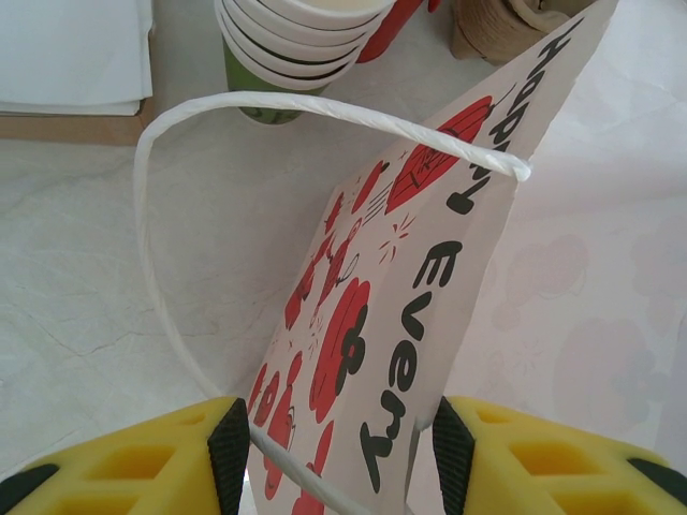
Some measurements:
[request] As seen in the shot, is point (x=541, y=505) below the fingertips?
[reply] Yes
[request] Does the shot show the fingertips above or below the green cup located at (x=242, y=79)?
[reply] Below
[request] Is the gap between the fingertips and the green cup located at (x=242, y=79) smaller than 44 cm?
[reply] Yes
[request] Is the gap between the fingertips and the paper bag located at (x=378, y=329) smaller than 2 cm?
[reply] No
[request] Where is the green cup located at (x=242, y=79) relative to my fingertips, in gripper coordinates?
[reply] Left 6.1 cm, then up 5.8 cm, then forward 22.3 cm
